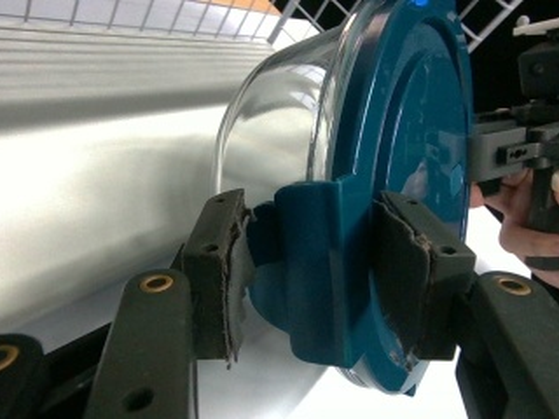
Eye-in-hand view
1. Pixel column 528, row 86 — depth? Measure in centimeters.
25.5 cm.
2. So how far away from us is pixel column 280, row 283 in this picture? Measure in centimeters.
12.3 cm.
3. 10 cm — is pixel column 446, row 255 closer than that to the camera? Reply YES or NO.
YES.
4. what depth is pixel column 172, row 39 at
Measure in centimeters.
28.4 cm.
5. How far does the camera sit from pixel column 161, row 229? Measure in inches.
7.0 in.
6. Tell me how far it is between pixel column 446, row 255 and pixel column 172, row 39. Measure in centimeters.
27.6 cm.
